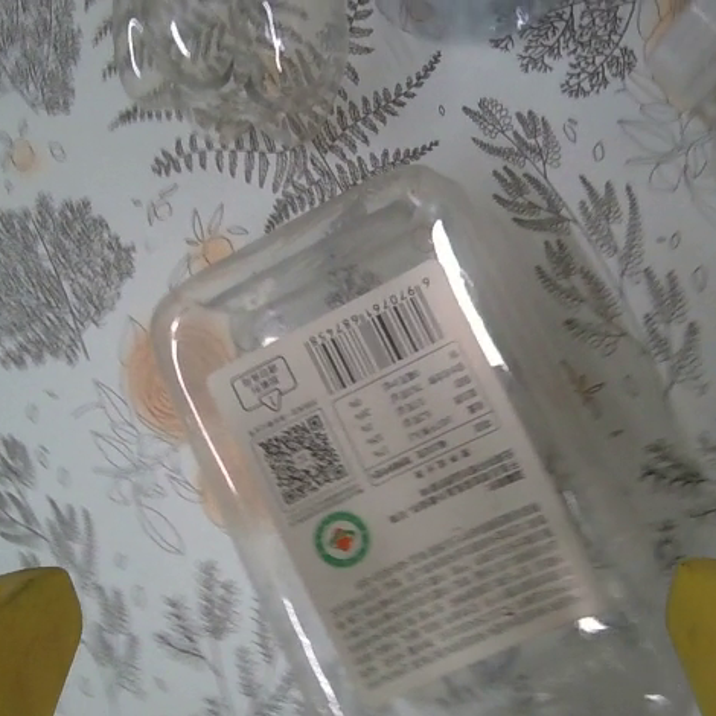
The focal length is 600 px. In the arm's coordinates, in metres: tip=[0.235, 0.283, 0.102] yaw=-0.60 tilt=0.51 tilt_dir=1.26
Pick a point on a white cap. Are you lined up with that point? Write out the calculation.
White cap: pixel (715, 37)
Where the gripper would land: (398, 535)
Offset right in the picture ≈ 0.074 m
Offset up in the picture ≈ 0.111 m
Picture right, in the arm's axes = (cos(yaw), sin(yaw)) = (cos(-0.60), sin(-0.60)) = (0.825, -0.565)
Picture up, in the arm's axes = (-sin(yaw), cos(yaw)) = (0.565, 0.825)
Move = offset right × picture right + offset up × picture up = 0.074 × (0.825, -0.565) + 0.111 × (0.565, 0.825) = (0.124, 0.050) m
Goal = tip + move = (0.235, 0.283) + (0.124, 0.050) = (0.359, 0.333) m
Distance to move = √(0.124² + 0.050²) = 0.134 m
Lined up (within 0.02 m)? 0.134 ≥ 0.02, so no
